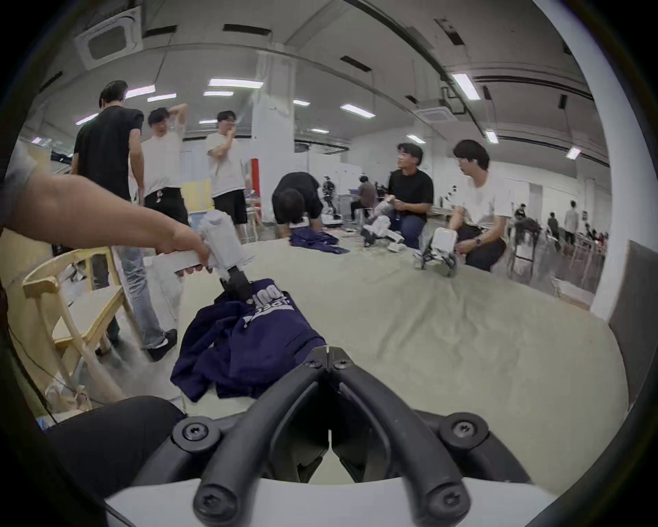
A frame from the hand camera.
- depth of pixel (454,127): 571.2 cm
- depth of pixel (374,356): 34.9 cm
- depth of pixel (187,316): 44.9 cm
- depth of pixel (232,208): 186.5 cm
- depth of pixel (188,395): 21.9 cm
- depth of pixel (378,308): 50.6 cm
